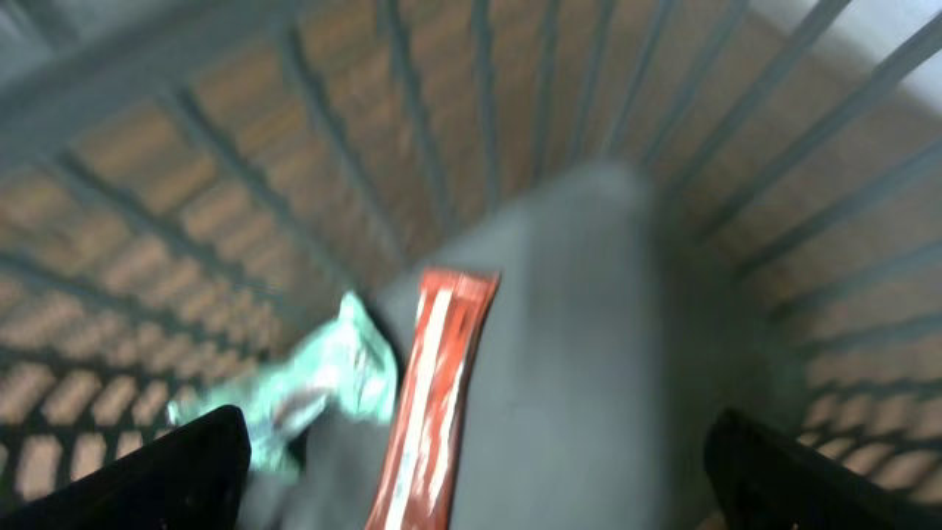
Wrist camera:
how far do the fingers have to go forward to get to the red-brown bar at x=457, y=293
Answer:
I'd say 21.0 centimetres.
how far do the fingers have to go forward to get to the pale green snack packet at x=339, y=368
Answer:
I'd say 16.8 centimetres.
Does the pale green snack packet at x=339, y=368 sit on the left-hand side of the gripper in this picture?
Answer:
Yes.
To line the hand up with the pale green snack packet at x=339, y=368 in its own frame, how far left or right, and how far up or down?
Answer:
Shift 8.3 centimetres left and 11.6 centimetres down.
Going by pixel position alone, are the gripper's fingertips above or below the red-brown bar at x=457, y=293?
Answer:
In the photo, the gripper's fingertips are below the red-brown bar at x=457, y=293.
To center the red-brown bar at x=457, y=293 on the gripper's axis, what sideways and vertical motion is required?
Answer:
Go 1.1 centimetres left and 8.6 centimetres down.
